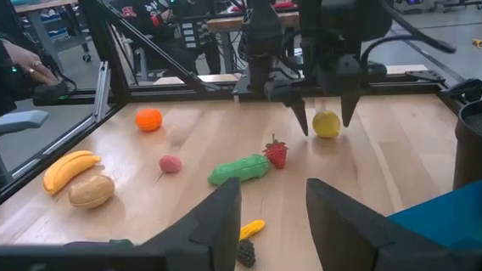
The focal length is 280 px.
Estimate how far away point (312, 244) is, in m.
0.300
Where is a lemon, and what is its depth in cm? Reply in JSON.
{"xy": [326, 125], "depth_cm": 45.7}
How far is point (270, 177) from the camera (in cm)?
40.3
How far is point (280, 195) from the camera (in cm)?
37.0
